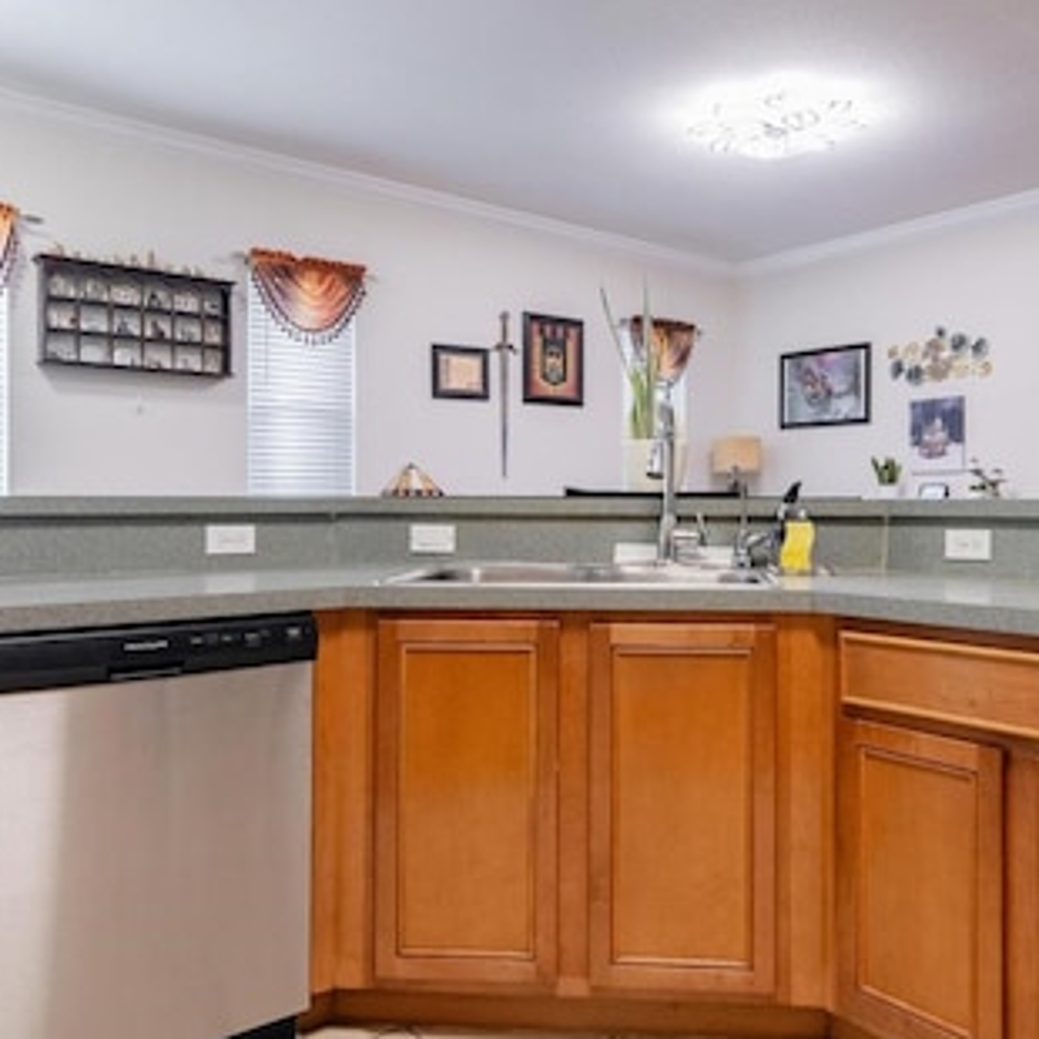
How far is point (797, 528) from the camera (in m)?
2.287
